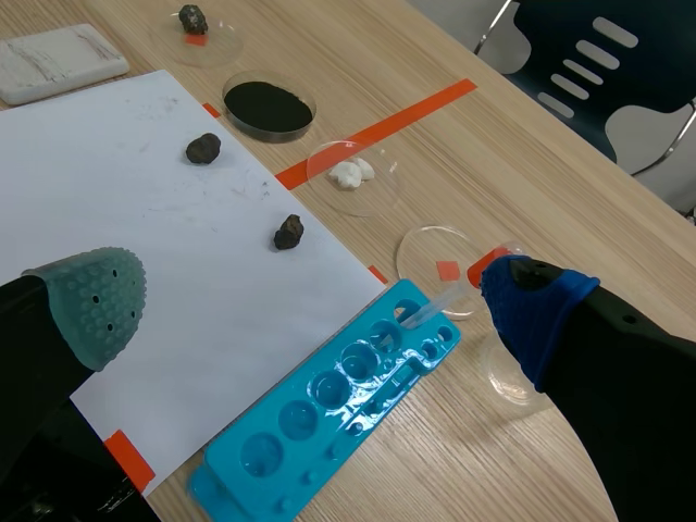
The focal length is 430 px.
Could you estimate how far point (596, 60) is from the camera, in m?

Roughly 1.031 m

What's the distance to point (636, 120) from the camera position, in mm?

Roughly 1120 mm

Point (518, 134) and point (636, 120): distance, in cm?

Roughly 84.5 cm

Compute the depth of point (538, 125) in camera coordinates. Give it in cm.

Roughly 54.3 cm

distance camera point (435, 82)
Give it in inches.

Roughly 20.8 in

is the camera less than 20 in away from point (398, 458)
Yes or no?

Yes

